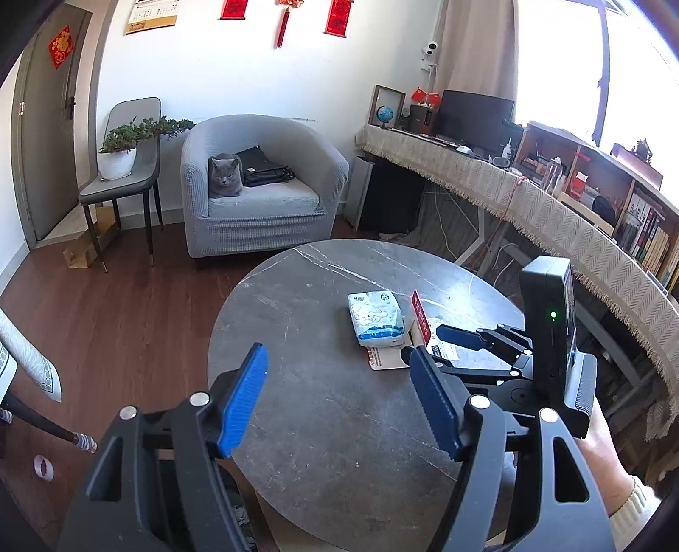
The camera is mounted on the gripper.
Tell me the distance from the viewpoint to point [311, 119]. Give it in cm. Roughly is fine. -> 141cm
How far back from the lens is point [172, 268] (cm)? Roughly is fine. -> 108cm
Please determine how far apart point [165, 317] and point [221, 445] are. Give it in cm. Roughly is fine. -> 102cm
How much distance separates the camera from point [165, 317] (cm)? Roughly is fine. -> 85cm
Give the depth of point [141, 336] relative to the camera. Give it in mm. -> 757mm
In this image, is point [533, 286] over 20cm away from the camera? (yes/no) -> no
